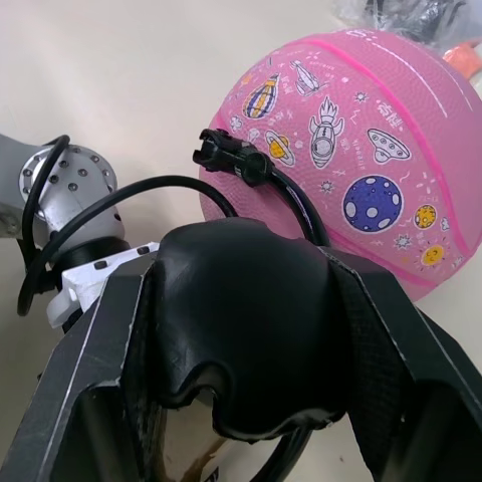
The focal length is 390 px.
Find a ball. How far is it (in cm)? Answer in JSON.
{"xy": [362, 151], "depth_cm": 18.6}
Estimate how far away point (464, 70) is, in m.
0.515
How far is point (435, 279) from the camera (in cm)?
22.2
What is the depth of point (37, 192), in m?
0.222
